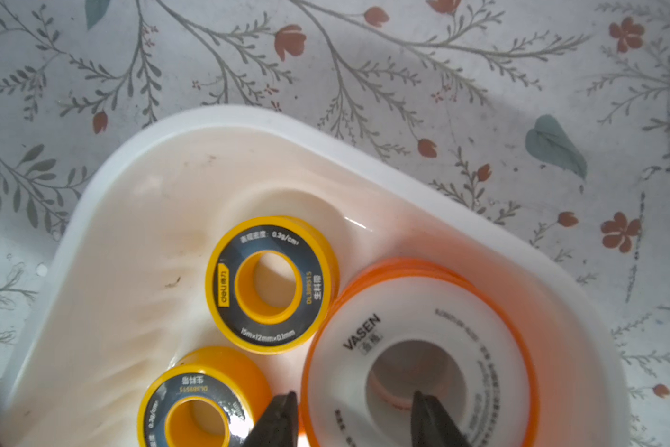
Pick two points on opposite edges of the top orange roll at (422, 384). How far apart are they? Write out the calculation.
True size ≈ 7.3 cm
Edges: (306, 428), (526, 346)
Apparent size = sqrt((526 - 306)^2 + (428 - 346)^2) = 235 px
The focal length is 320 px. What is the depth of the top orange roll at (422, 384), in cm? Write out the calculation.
Depth = focal length * true size / apparent size = 320 * 7.3 / 235 = 9.9 cm
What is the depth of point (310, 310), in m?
0.135
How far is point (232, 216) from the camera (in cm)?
14.8
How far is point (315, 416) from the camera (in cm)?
10.1
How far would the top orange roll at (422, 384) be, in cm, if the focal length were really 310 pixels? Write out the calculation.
Depth = focal length * true size / apparent size = 310 * 7.3 / 235 = 9.6 cm
